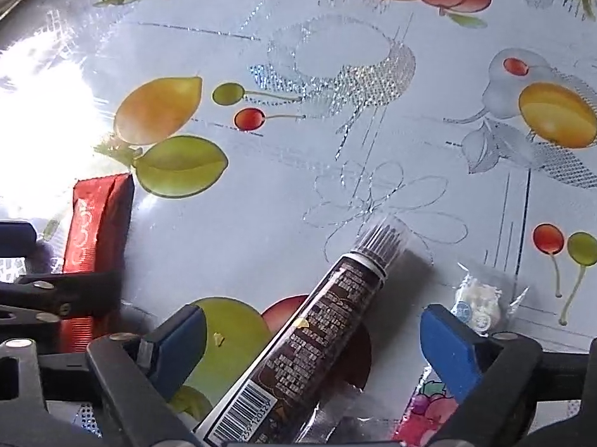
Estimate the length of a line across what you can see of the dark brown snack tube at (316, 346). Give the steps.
True size ~ 2.5 cm
Endpoints: (287, 322), (335, 361)
Size in the image = sqrt((335 - 287)**2 + (361 - 322)**2) = 62 px
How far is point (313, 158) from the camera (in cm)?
24.8
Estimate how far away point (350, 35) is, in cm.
30.5
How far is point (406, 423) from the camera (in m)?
0.170
